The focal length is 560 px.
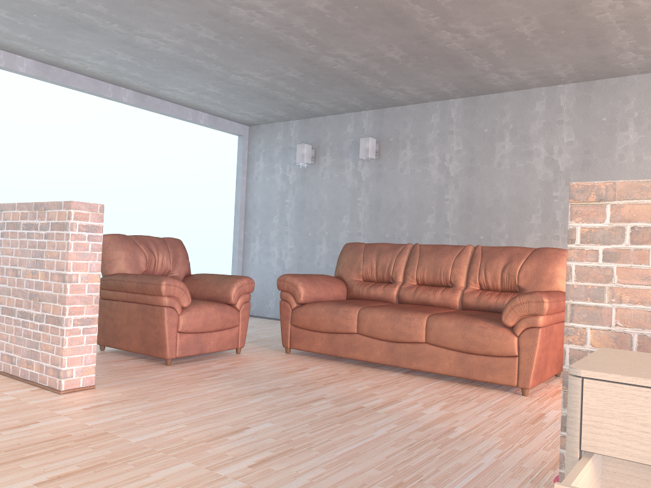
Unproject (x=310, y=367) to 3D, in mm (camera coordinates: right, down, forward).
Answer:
(-109, 902, 4112)

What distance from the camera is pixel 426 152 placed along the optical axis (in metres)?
5.88

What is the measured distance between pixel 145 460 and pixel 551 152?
4.38 m

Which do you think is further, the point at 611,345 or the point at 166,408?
the point at 166,408

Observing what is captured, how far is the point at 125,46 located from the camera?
4653mm

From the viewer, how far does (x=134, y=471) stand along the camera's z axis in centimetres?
206

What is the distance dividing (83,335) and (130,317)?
0.94 m

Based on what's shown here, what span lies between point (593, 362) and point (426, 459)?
127cm

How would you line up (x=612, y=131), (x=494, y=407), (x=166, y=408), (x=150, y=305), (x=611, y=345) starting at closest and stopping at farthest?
(x=611, y=345) < (x=166, y=408) < (x=494, y=407) < (x=150, y=305) < (x=612, y=131)

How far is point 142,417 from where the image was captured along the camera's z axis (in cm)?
272

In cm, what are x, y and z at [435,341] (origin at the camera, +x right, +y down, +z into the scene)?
(75, 67, 385)

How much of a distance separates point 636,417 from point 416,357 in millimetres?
2896

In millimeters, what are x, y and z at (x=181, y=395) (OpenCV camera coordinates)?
(-806, 849, 3157)

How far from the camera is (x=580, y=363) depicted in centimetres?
120

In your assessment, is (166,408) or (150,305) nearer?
(166,408)

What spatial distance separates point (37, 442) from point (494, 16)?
3.59 meters

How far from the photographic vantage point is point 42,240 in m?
3.25

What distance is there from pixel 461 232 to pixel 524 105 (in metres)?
1.33

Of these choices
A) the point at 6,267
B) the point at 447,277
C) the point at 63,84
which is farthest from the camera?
the point at 63,84

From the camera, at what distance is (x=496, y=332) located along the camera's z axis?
3.60m

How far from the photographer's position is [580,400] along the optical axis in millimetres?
1133

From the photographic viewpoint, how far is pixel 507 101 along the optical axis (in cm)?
541

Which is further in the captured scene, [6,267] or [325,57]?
[325,57]
